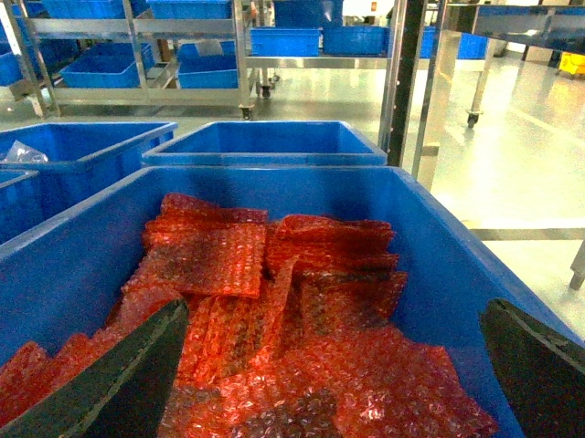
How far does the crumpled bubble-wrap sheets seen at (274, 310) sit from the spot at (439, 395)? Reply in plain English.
Between the spot at (439, 395) and the crumpled bubble-wrap sheets seen at (274, 310), the distance is 15.0 centimeters.
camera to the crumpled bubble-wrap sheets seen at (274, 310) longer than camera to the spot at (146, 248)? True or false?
false
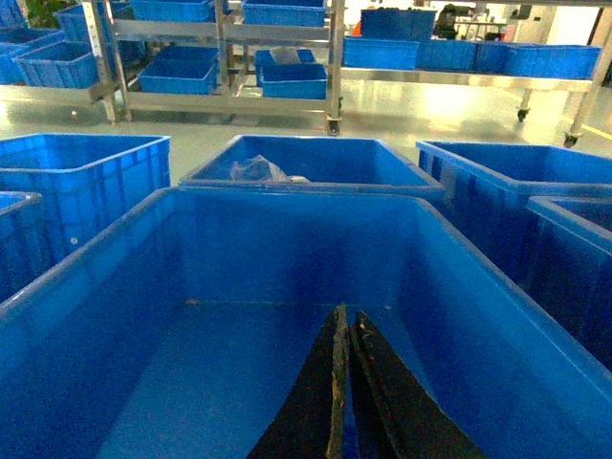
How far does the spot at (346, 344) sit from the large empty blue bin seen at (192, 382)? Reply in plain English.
Between the large empty blue bin seen at (192, 382) and the spot at (346, 344), the distance is 35.7 centimeters.
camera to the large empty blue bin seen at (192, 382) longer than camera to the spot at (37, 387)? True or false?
true
